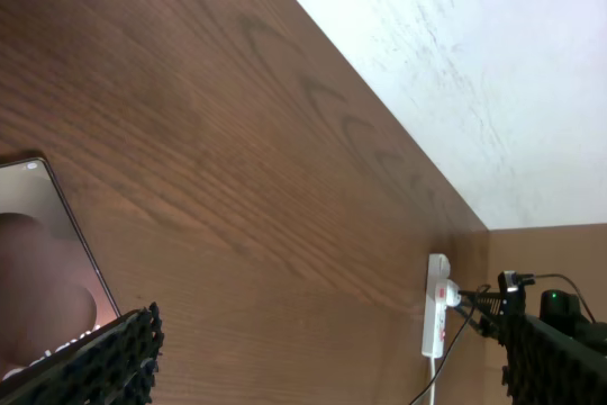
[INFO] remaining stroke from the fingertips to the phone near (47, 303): 12.1 centimeters.
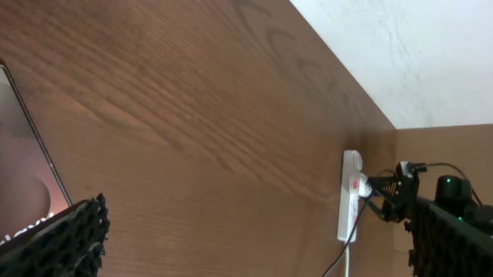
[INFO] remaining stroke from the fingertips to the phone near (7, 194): 12.1 centimeters.
